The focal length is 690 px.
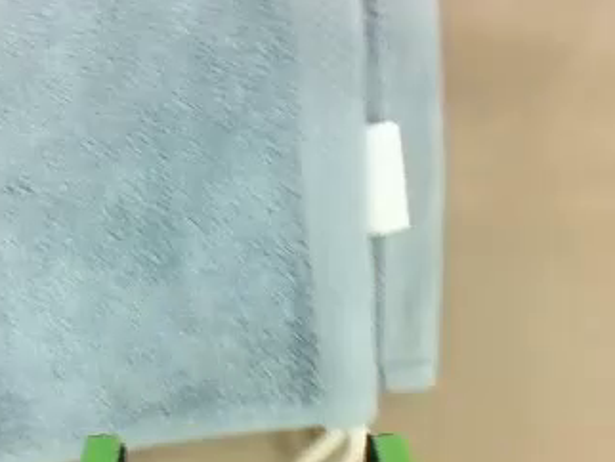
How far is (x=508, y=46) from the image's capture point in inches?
7.53

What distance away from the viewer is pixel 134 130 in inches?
6.97

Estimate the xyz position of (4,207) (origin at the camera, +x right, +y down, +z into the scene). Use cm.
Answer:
(-8.1, -0.8, 17.5)

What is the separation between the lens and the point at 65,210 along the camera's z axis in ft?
0.589

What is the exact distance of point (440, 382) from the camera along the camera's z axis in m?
0.223

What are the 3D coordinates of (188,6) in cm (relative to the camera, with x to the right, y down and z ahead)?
(-2.9, -5.8, 17.0)

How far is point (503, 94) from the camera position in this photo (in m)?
0.196

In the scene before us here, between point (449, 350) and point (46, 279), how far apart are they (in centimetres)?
12.7

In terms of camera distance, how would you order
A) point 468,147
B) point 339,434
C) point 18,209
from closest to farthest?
1. point 18,209
2. point 468,147
3. point 339,434

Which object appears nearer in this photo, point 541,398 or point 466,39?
point 466,39

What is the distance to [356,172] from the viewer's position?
0.634ft

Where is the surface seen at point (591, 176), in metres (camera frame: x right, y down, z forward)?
(0.091, -0.019, 0.210)

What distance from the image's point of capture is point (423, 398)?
8.81 inches

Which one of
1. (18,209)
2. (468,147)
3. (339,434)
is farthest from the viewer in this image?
(339,434)

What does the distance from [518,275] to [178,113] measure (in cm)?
11.7

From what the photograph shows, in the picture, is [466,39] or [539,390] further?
[539,390]

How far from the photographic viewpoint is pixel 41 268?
183mm

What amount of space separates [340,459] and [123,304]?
0.092 meters

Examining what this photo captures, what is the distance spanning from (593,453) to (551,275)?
0.087 meters

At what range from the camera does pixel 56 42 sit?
0.543 feet

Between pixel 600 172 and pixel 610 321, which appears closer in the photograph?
pixel 600 172

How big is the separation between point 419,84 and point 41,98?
10.2 centimetres

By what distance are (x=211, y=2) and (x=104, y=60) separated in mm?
31
